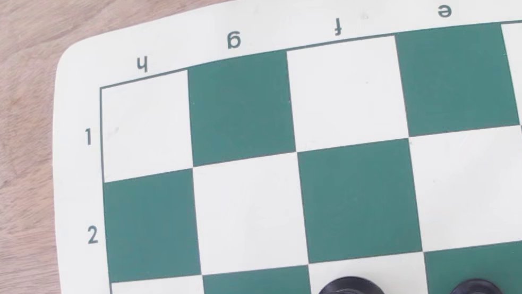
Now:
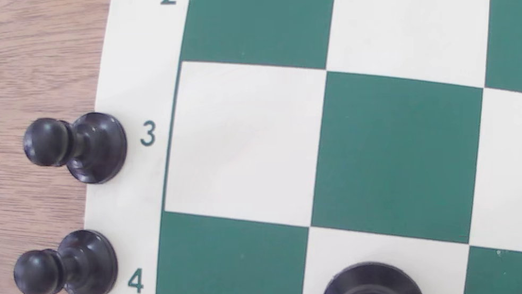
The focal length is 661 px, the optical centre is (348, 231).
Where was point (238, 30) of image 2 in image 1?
[141, 256]
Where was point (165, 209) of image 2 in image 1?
out of view
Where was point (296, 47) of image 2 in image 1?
[180, 262]
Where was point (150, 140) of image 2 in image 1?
out of view
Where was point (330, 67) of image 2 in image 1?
[204, 272]
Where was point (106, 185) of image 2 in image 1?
out of view
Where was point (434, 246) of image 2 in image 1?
out of view
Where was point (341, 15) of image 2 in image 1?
[204, 232]
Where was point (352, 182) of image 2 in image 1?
out of view
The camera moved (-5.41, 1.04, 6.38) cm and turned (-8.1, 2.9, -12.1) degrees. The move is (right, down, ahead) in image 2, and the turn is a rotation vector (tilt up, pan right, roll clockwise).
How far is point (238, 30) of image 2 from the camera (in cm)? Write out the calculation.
Same point in image 1: (141, 256)
Lens distortion: too large to triangulate
Estimated depth ≈ 15.3 cm
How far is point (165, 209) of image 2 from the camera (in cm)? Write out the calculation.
Same point in image 1: out of view, so can't triangulate
Estimated depth ≈ 15.8 cm
